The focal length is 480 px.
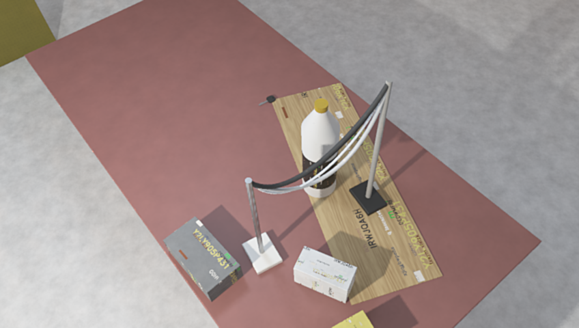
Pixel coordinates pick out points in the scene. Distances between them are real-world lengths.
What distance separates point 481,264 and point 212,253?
0.632 m

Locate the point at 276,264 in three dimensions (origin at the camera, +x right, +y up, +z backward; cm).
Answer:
(-3.2, -23.8, -114.2)

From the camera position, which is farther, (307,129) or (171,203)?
(171,203)

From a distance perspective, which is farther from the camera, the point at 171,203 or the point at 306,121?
the point at 171,203

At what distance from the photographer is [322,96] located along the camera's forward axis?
4.810 feet

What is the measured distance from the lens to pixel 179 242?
1.127 metres

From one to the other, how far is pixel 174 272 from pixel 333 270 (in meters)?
0.927

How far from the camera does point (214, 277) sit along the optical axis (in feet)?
3.525

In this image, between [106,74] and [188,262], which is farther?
[106,74]

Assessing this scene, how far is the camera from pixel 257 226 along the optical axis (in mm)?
1040

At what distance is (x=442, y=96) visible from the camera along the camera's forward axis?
2273 mm

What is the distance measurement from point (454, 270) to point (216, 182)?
63.9cm

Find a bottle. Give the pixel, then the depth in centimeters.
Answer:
[317, 145], 107.5 centimeters

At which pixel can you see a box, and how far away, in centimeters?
(324, 274), 105.0 centimeters

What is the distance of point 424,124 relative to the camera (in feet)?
7.132

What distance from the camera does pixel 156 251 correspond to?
72.85 inches

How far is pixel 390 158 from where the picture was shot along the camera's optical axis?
1.322 metres

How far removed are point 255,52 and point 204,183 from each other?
1.734 ft

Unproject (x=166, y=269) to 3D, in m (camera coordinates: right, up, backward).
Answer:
(-0.461, -0.397, -1.806)
